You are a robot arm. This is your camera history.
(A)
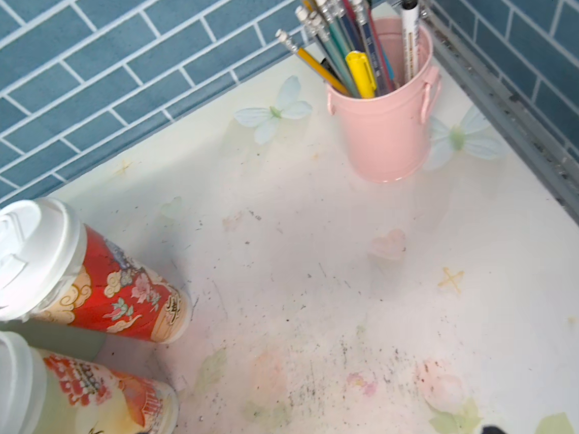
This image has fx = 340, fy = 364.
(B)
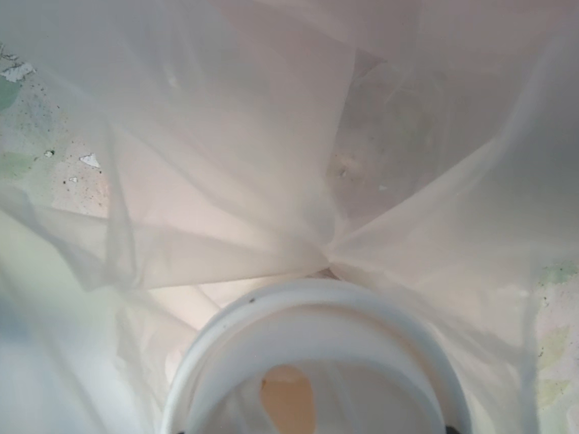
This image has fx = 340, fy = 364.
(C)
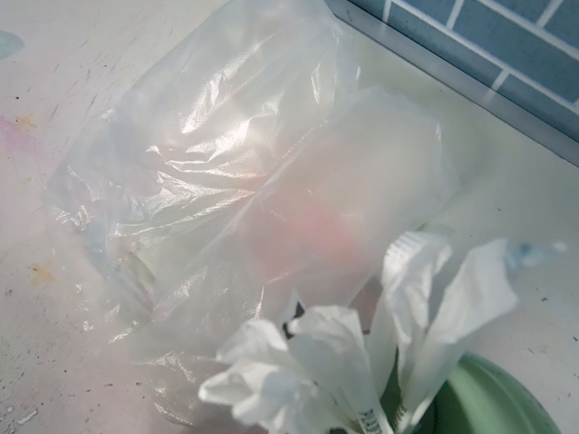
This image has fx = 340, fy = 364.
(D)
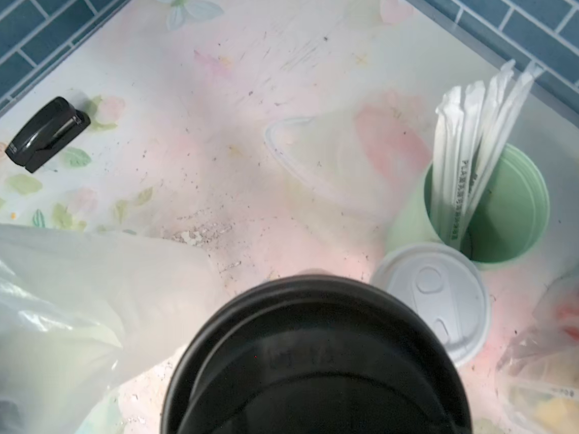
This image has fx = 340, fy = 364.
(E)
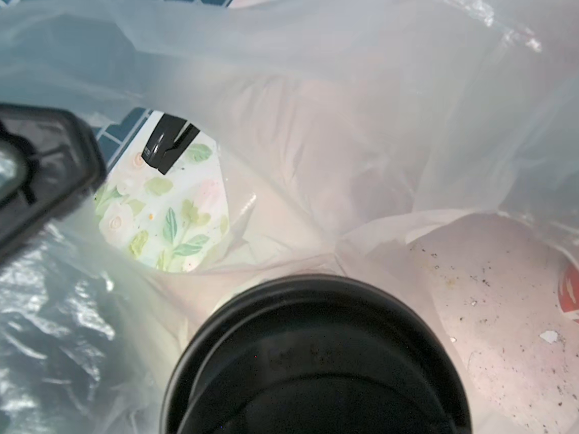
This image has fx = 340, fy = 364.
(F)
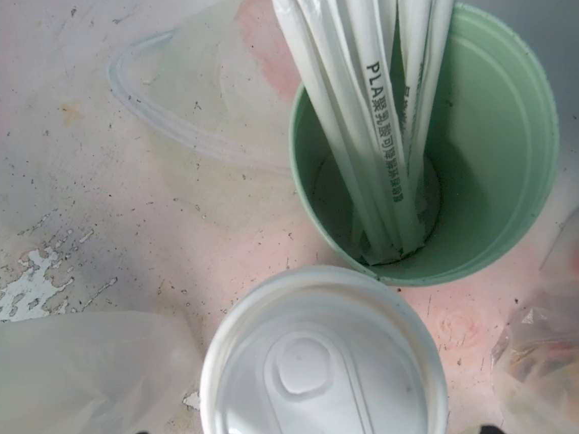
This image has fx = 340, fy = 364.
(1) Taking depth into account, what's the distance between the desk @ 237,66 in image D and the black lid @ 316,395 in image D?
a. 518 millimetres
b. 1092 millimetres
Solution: a.
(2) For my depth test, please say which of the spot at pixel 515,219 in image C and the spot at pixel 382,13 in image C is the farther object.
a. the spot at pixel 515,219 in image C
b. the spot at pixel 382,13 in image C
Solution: b.
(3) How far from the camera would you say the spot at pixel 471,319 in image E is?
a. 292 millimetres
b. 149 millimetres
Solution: a.
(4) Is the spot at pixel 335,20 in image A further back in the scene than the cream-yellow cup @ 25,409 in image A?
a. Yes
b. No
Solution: a.
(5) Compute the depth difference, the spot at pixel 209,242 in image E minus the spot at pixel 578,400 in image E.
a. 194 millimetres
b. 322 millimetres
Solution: a.
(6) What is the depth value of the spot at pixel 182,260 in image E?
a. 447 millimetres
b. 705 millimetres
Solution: a.
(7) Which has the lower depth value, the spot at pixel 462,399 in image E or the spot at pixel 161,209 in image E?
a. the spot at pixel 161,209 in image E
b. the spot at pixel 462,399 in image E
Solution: b.
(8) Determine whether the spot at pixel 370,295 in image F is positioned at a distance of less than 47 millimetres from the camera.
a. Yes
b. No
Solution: b.
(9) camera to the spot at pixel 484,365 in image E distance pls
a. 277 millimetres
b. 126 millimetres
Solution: a.
